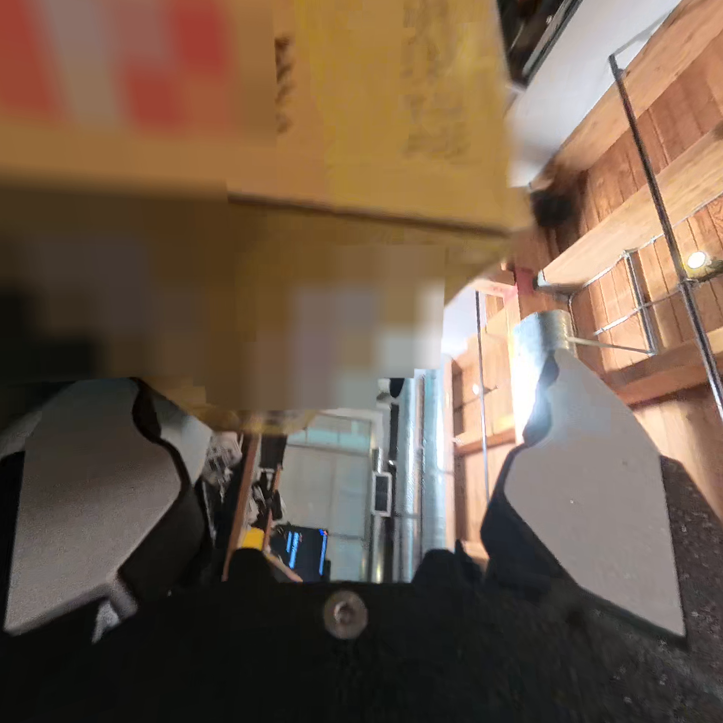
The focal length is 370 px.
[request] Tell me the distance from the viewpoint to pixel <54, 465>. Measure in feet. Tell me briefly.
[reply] Maybe 0.2 feet.
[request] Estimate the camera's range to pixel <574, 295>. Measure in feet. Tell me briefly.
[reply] Somewhere near 12.5 feet.
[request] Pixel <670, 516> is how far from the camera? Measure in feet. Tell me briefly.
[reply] The depth is 0.2 feet.
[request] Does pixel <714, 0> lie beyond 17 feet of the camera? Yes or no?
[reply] No
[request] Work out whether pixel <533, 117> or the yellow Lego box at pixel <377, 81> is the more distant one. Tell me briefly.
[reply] Looks like pixel <533, 117>.
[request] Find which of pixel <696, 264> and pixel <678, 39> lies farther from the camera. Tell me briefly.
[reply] That would be pixel <678, 39>.
